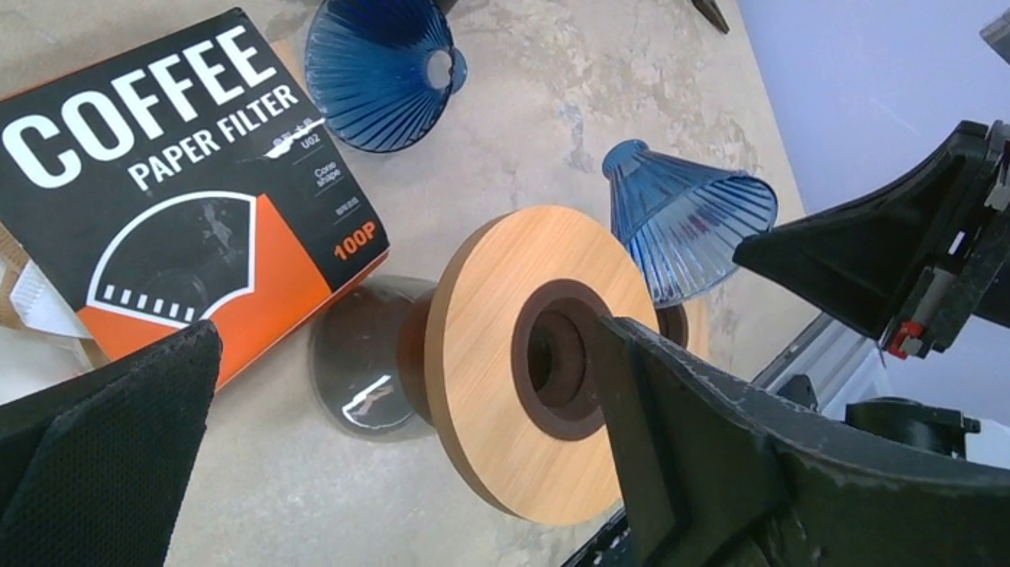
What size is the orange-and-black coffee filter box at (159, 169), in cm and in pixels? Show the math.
Real size ≈ 12.9 cm
Endpoints: (84, 70), (284, 334)
Size in pixels = √((284 - 84)² + (334 - 70)²) = 331 px
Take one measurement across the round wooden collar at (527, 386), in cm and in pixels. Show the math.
Real size ≈ 11.5 cm
Endpoints: (499, 508), (568, 208)
Size in pixels = √((568 - 499)² + (508 - 208)²) = 308 px
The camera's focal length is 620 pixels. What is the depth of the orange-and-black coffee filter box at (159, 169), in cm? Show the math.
Depth = focal length · real size / size in pixels = 620 · 12.9 / 331 = 24.2 cm
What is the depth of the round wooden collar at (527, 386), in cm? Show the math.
Depth = focal length · real size / size in pixels = 620 · 11.5 / 308 = 23.1 cm
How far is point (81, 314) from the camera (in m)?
0.22
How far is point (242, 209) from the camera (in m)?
0.26
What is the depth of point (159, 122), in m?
0.25
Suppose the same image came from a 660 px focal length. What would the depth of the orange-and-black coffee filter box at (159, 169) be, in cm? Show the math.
Depth = focal length · real size / size in pixels = 660 · 12.9 / 331 = 25.7 cm
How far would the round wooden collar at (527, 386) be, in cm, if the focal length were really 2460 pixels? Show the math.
Depth = focal length · real size / size in pixels = 2460 · 11.5 / 308 = 91.9 cm
